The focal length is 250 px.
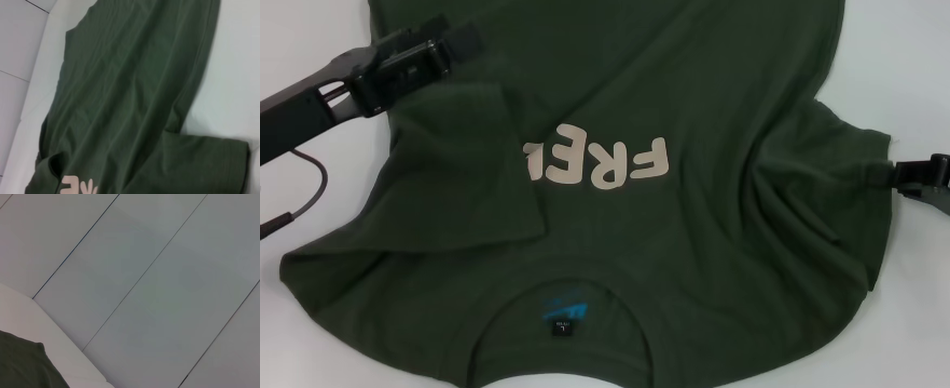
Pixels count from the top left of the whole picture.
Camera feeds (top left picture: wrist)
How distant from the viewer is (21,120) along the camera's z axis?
3.003 ft

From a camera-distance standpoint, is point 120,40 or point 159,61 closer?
point 159,61

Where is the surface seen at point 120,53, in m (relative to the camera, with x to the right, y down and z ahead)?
(-0.022, -0.080, 0.440)

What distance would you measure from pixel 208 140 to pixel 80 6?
701mm

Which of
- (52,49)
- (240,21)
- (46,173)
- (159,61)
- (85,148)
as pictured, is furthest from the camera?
(52,49)

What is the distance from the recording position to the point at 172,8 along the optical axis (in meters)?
0.35

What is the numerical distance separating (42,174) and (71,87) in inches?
8.14

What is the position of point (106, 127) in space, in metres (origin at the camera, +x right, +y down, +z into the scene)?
(-0.040, 0.044, 0.372)

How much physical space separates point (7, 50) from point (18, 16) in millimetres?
192

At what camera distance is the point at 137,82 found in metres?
0.35

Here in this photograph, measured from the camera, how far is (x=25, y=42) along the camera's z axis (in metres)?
1.12

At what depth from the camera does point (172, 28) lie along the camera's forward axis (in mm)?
333

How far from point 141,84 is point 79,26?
0.45 m

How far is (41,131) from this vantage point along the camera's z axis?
0.59 m

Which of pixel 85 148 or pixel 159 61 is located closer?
pixel 159 61

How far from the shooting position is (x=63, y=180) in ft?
1.30

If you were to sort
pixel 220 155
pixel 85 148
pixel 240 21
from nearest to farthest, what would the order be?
pixel 220 155 < pixel 240 21 < pixel 85 148

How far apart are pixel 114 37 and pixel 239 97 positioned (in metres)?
0.32

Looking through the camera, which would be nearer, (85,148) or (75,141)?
(85,148)

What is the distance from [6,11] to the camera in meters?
1.10

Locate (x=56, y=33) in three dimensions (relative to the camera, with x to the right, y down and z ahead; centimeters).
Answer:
(-29.1, -25.0, 94.9)

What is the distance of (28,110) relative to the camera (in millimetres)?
892

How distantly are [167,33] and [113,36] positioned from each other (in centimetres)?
17.8
